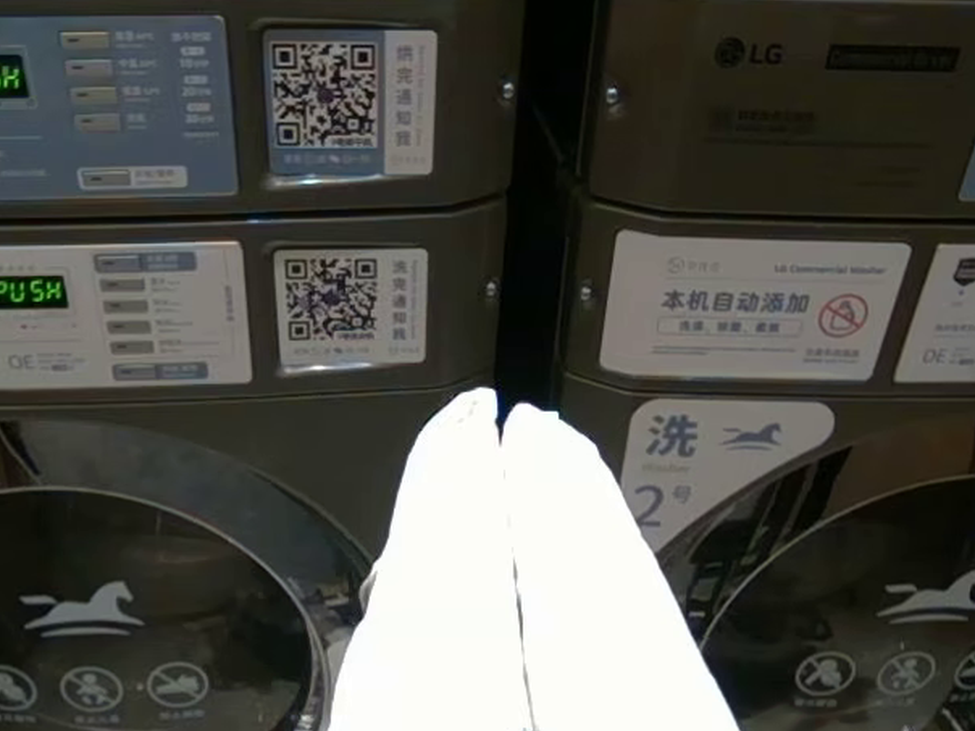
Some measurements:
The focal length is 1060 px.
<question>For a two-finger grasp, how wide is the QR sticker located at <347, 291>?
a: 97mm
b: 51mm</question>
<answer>a</answer>
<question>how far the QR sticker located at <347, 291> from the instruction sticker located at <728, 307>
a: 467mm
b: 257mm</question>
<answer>b</answer>
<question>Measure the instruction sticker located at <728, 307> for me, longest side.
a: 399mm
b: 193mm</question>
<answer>b</answer>
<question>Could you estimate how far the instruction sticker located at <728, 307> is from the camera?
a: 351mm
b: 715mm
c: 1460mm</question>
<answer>b</answer>
